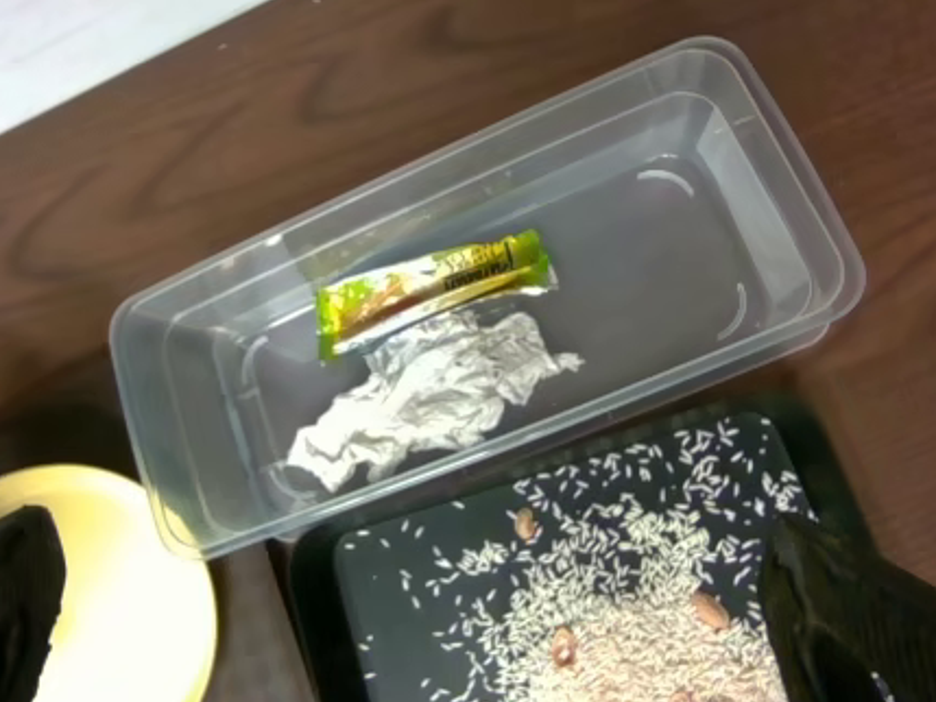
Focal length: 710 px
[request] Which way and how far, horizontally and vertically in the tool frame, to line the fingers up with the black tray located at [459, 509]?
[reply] It's 3 cm right and 19 cm down.
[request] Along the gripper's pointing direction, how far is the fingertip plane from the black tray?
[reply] 24 cm from the fingertips.
